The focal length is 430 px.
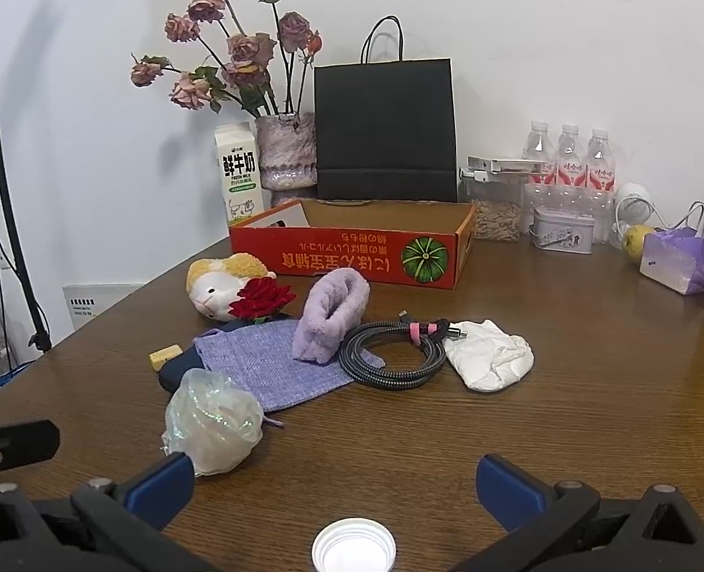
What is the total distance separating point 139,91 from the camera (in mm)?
931

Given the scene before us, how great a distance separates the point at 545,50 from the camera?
2.263 ft

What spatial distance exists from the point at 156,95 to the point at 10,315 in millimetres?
1183

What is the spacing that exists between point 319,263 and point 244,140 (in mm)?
344

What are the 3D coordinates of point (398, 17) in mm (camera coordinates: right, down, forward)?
(94, -541, 744)

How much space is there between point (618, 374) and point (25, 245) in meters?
1.671

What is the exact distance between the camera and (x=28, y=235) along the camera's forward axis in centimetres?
120.3

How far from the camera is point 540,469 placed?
24.0 centimetres

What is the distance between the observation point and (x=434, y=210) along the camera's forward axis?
2.364 ft

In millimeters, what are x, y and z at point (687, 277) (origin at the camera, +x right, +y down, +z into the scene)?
(488, -35, 495)

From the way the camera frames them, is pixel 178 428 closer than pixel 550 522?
No

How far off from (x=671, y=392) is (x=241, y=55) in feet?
2.434

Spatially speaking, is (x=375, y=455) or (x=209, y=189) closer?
(x=375, y=455)

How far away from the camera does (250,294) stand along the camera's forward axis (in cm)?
39.1

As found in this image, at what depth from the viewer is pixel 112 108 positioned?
962 mm

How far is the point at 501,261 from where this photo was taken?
0.635 m

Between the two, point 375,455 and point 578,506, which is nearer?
point 578,506

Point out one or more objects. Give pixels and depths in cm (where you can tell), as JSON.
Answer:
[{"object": "white crumpled cloth", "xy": [490, 356], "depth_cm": 35.1}, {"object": "purple knit pouch", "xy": [272, 362], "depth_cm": 35.0}, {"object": "open orange cardboard box", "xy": [353, 254], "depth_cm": 55.8}, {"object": "white bottle cap", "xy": [353, 550], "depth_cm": 18.1}, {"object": "rolled purple towel", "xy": [330, 315], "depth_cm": 36.7}, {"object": "coiled cable", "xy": [394, 353]}]
